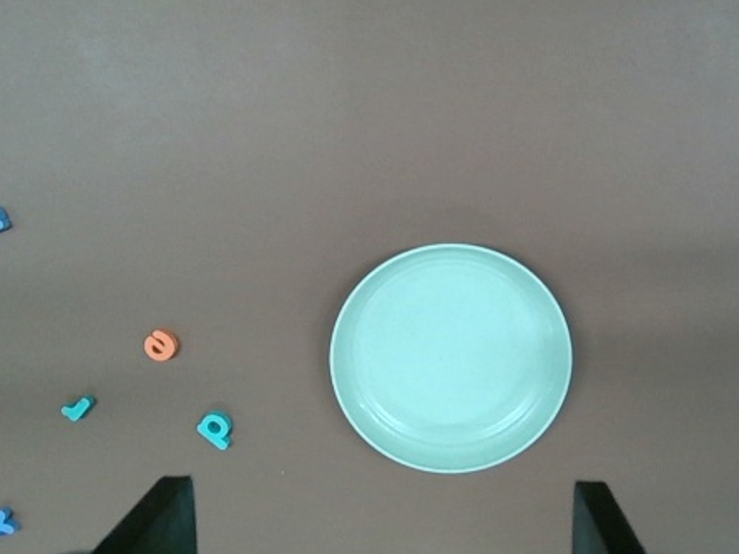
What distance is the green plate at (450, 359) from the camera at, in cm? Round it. 55 cm
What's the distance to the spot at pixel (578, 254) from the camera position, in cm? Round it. 52 cm
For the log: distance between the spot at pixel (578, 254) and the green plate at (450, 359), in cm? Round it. 14 cm
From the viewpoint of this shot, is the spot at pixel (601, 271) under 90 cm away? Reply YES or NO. YES
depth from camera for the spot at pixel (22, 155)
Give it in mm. 551 mm
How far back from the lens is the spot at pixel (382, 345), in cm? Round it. 55 cm
